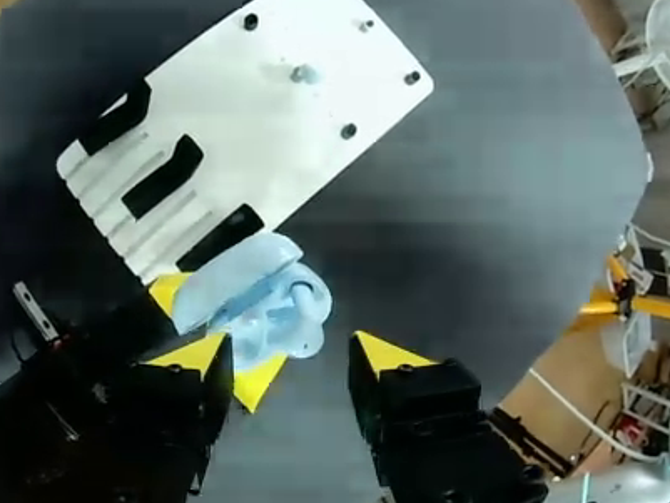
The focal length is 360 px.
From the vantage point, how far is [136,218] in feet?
0.708

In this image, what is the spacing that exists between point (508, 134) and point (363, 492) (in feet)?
1.366

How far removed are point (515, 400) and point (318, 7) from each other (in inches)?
70.99

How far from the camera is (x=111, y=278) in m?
0.242

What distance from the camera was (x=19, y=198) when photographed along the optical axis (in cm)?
21.0

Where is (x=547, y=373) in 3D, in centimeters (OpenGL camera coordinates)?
(110.0, -65.6, -151.8)

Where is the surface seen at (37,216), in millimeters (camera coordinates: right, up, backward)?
(-246, 21, -217)

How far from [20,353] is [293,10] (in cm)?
40.2

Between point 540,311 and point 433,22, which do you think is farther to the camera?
point 540,311

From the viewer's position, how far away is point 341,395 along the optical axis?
30.5 centimetres

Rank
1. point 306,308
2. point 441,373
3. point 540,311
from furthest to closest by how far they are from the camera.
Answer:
point 540,311 > point 306,308 > point 441,373

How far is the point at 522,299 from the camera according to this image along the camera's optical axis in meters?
0.350

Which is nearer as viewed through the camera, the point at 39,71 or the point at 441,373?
the point at 441,373

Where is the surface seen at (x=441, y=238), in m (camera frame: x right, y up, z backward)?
(0.097, 0.011, -0.310)

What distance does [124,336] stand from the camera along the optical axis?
122 millimetres

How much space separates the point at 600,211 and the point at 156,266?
521 millimetres

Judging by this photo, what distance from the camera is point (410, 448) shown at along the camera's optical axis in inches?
2.59

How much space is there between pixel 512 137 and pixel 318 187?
216 mm

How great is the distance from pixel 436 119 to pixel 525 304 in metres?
0.224

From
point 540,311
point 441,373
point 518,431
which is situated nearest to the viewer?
point 441,373

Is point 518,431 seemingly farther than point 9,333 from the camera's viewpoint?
Yes

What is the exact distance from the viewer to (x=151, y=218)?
23.8cm

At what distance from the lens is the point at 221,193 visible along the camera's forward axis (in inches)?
9.87
